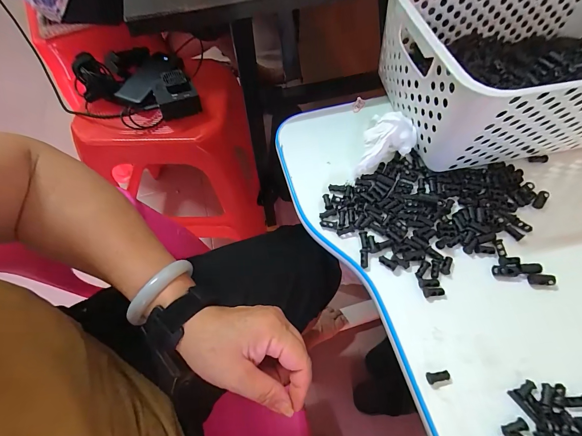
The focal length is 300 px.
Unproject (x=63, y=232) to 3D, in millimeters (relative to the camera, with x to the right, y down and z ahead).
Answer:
(-205, 13, 272)

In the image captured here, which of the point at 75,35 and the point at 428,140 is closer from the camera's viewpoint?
the point at 428,140

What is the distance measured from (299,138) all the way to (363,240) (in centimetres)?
14.9

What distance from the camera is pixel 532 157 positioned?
32.6cm

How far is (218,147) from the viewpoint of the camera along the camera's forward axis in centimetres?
65.0

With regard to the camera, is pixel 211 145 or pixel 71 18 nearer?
pixel 211 145

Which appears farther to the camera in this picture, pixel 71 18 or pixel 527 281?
pixel 71 18

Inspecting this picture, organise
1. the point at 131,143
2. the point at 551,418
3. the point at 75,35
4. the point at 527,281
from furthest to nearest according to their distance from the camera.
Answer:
the point at 75,35
the point at 131,143
the point at 527,281
the point at 551,418

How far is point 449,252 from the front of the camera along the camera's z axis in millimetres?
279

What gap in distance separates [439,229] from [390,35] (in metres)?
0.223

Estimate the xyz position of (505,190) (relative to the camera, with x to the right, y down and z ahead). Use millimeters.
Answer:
(215, -27, 303)

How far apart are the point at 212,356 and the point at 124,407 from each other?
124 mm

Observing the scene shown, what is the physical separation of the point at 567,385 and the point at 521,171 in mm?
200

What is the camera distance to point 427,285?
26.2 cm

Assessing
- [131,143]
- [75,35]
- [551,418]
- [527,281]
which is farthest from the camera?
[75,35]

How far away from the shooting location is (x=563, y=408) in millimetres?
217

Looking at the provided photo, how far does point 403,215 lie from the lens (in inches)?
11.57

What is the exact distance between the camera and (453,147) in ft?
0.931

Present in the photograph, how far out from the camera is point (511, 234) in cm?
28.4

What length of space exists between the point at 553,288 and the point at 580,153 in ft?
0.581

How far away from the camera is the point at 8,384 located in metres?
0.190

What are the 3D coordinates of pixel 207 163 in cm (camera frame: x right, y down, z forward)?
(-17.9, -11.6, 64.9)

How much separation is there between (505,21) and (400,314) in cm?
41.0
